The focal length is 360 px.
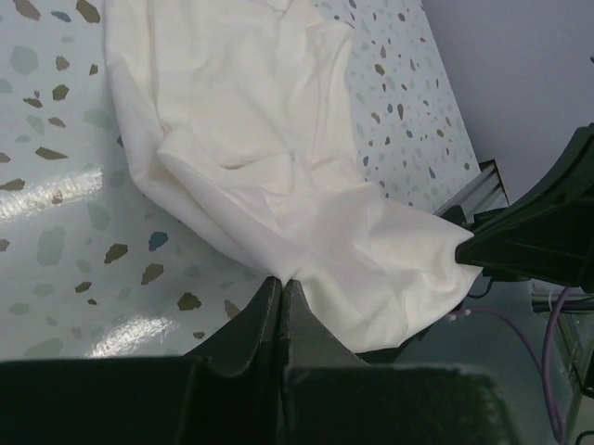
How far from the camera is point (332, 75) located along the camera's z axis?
1.349 ft

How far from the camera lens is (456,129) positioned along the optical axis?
2.094 ft

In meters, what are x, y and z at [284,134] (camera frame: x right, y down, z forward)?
(-0.018, -0.088, 0.350)

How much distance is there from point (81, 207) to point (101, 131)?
6.1 centimetres

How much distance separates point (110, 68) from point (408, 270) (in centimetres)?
27.5

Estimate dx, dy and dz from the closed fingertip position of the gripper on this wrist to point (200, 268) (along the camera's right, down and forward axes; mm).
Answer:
(-79, 12, 159)

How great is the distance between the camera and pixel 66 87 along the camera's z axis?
10.33 inches

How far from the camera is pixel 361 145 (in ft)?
1.528

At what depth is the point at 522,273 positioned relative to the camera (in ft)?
0.880

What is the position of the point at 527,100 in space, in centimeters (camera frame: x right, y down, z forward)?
(39.2, -21.8, 62.5)

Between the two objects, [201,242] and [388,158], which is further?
[388,158]

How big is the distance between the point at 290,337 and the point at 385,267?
17.9 centimetres

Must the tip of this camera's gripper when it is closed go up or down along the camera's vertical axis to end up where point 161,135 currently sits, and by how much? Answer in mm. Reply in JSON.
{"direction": "up", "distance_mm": 89}

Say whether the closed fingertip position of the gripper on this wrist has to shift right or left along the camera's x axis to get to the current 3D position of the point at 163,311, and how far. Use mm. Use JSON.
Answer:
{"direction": "left", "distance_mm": 101}

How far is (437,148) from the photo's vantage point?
1.928 feet

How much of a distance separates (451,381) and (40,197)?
287 mm

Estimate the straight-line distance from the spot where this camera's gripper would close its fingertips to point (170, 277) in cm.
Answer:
17.4

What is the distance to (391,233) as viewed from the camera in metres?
0.277

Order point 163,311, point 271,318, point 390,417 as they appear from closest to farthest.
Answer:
point 390,417, point 271,318, point 163,311

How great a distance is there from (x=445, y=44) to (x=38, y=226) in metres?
0.708

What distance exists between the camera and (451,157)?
61.3 cm

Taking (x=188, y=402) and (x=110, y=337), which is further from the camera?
(x=110, y=337)

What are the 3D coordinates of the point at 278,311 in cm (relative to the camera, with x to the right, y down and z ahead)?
(-0.7, 2.6, 10.8)

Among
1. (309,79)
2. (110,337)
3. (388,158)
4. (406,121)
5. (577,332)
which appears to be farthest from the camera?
(577,332)

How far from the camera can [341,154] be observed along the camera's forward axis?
1.280 feet

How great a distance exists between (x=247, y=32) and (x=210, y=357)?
0.358 m

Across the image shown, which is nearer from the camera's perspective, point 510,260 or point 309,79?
point 510,260
